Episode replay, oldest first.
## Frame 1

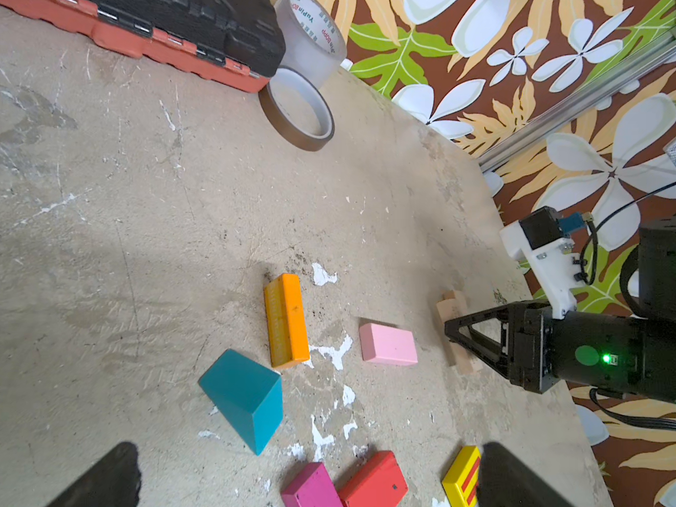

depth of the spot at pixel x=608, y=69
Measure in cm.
71.1 cm.
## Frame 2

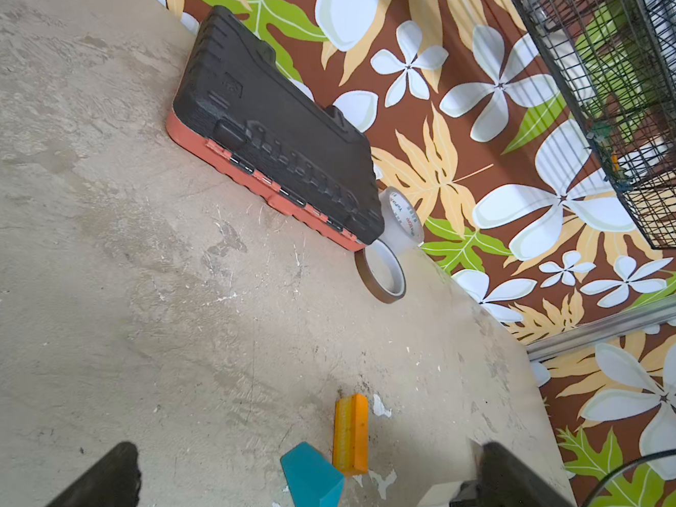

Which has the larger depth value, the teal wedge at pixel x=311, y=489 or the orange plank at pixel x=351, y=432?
The orange plank.
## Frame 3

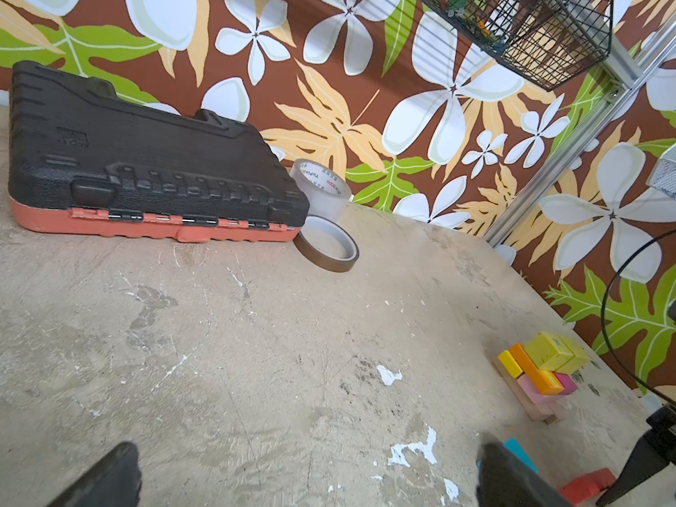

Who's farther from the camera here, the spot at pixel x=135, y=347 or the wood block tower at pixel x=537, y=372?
The wood block tower at pixel x=537, y=372.
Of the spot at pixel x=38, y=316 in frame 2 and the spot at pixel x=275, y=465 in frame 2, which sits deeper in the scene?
The spot at pixel x=275, y=465 in frame 2.
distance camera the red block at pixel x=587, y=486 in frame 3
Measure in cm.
34.7 cm.
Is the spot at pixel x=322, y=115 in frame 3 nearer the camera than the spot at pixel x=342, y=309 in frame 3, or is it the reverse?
The spot at pixel x=342, y=309 in frame 3.
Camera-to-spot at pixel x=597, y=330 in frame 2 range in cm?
82.2 cm.
